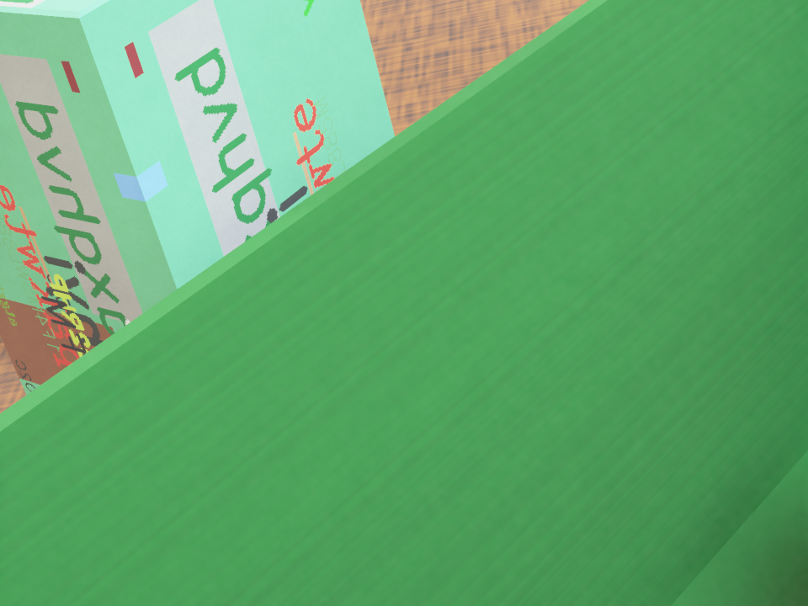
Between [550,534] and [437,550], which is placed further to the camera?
[550,534]

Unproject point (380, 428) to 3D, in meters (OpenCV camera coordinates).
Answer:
(-0.005, 0.025, 0.305)

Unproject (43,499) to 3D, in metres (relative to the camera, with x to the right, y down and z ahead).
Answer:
(-0.059, 0.032, 0.248)

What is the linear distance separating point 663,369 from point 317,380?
0.397ft

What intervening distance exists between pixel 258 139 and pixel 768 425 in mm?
195

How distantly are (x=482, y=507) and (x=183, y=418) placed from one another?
0.304 ft

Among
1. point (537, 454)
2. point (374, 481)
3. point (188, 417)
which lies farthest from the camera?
point (537, 454)

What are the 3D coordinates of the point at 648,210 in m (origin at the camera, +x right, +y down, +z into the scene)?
(0.057, -0.022, 0.358)

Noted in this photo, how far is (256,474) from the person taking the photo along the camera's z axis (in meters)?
0.282

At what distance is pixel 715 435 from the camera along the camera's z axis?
15.94 inches

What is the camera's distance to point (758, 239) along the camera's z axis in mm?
399

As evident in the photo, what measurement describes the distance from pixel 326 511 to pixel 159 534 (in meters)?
0.042

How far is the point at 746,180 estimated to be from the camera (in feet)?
1.274

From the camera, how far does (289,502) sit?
290mm

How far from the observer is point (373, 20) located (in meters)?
0.826

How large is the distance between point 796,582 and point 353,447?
6.32 inches

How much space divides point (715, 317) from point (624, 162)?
6.5 cm

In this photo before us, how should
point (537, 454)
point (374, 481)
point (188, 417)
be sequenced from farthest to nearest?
point (537, 454), point (374, 481), point (188, 417)

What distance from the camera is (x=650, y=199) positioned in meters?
0.358

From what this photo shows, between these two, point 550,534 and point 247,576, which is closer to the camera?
point 247,576

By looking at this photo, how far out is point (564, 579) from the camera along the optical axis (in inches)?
14.41

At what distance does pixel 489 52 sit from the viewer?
0.753 metres

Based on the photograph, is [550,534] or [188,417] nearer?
[188,417]
